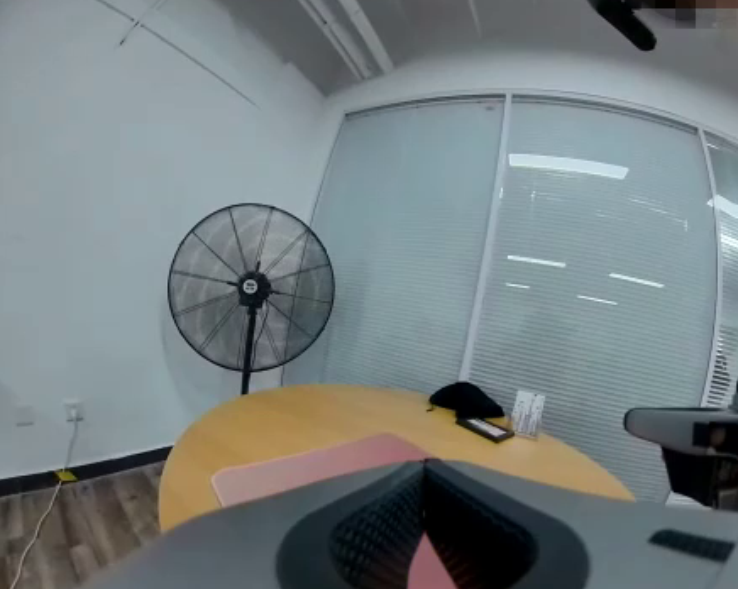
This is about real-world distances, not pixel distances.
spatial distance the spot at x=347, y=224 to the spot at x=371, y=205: 0.16 m.
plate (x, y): Not visible.
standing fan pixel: x=251, y=288
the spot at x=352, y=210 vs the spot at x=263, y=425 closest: The spot at x=263, y=425.
